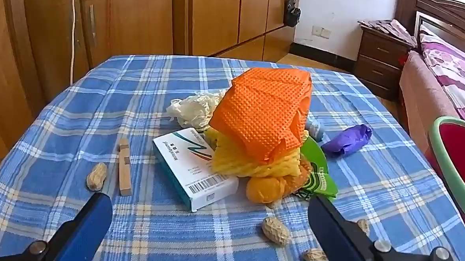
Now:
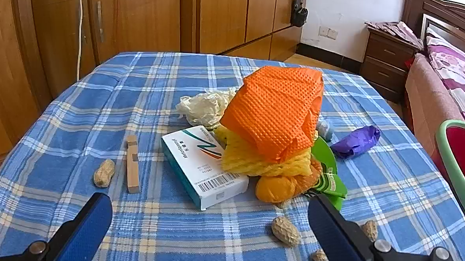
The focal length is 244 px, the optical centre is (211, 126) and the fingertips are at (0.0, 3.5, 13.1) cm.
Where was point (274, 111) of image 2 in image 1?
[262, 112]
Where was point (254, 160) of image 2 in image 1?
[243, 161]
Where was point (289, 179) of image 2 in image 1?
[278, 179]
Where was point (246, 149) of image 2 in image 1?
[236, 150]
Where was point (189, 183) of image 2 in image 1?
[180, 185]
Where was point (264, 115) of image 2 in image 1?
[252, 117]
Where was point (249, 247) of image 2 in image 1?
[240, 247]
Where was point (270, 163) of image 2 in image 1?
[259, 164]
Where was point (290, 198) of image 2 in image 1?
[280, 198]
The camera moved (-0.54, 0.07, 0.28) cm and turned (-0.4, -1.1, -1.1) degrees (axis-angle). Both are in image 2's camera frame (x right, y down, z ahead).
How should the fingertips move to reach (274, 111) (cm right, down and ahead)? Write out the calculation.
Match in image 1: (262, 112)
Lens distortion: small
Without the rotation = (262, 112) rotated by (0.4, 1.1, 1.1) degrees = (267, 111)
Shift in x = 267 - 274 = -7 px, too small to triangulate
Estimated depth ≈ 18.2 cm
Right of the camera ≈ 4.9 cm
Down from the camera ≈ -1.2 cm
Offset = (right, down, depth) - fingertips = (4.9, -1.2, 18.2) - (0.0, 3.5, 13.1) = (4.9, -4.7, 5.1) cm
Would the fingertips close on that exact spot? no
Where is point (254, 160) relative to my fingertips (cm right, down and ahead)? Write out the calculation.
Match in image 1: (243, 161)
Lens distortion: small
Without the rotation = (243, 161) rotated by (0.4, 1.1, 1.1) degrees = (247, 160)
Shift in x = 247 - 254 = -7 px, too small to triangulate
Estimated depth ≈ 19.9 cm
Right of the camera = (x - centre x) * depth / focal length = (254 - 211) * 19.9 / 244 = 3.5 cm
Down from the camera = (y - centre y) * depth / focal length = (160 - 126) * 19.9 / 244 = 2.8 cm
Offset = (right, down, depth) - fingertips = (3.5, 2.8, 19.9) - (0.0, 3.5, 13.1) = (3.5, -0.7, 6.8) cm
Would the fingertips close on that exact spot? no
